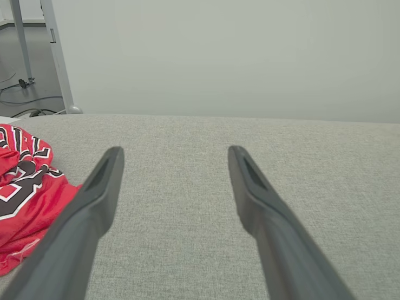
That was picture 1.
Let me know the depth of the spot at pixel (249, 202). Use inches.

3.3

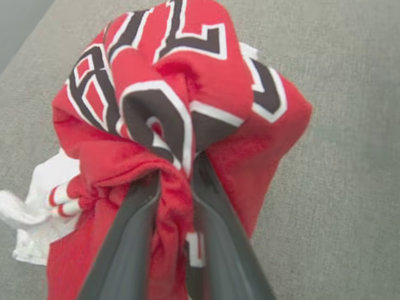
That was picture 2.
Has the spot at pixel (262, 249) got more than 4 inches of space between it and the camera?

yes

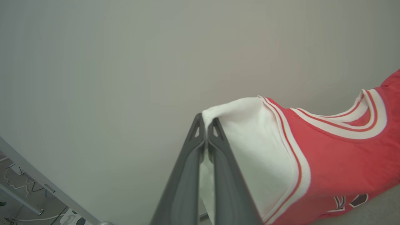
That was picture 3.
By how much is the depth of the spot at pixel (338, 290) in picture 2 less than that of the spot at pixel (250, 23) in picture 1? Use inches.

15.4

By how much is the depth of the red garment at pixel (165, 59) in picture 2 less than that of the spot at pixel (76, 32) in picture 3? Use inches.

6.7

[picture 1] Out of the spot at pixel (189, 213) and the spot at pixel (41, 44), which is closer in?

spot at pixel (189, 213)

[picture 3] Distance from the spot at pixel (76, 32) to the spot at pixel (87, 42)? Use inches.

0.9

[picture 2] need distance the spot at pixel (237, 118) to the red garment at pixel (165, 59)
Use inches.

1.2

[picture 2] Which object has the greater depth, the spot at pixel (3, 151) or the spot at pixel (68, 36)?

spot at pixel (68, 36)

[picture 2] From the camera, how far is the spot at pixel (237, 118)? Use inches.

3.4

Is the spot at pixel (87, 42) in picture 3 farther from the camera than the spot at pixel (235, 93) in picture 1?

no

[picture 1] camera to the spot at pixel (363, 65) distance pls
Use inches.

25.0

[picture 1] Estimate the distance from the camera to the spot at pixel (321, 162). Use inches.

14.6

